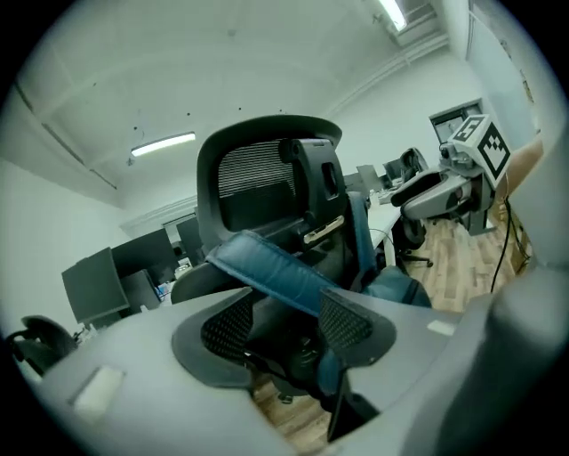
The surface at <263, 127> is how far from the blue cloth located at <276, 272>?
18.6 centimeters

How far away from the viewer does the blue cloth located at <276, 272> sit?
16.6 centimeters

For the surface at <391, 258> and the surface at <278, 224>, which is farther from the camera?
the surface at <391, 258>

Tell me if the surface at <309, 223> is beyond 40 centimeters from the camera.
no

